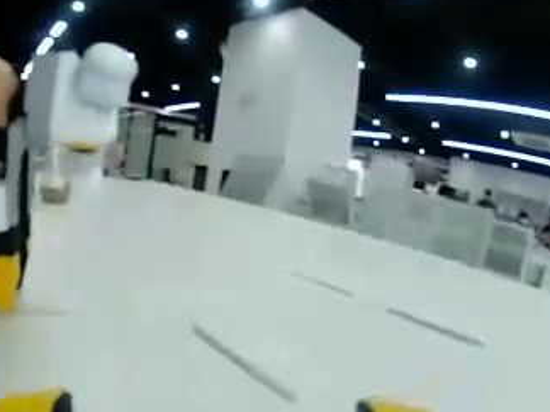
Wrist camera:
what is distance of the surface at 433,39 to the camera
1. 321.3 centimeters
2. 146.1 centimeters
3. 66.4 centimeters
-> 1.
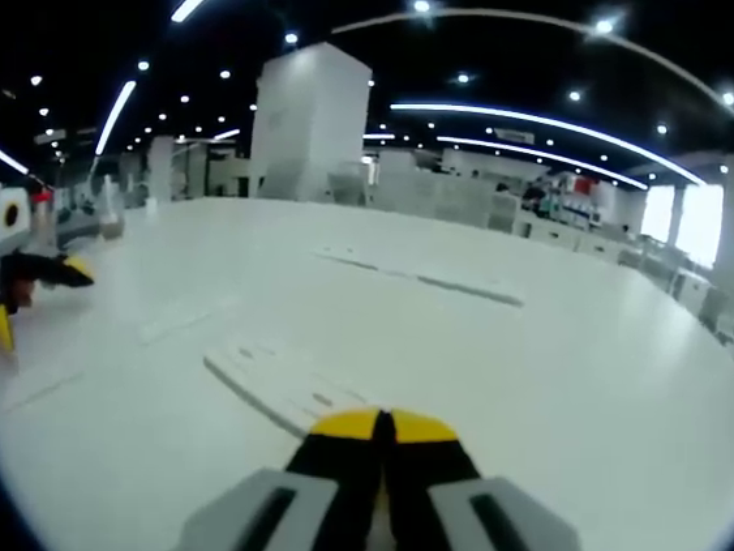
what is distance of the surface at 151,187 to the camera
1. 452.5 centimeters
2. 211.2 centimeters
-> 1.
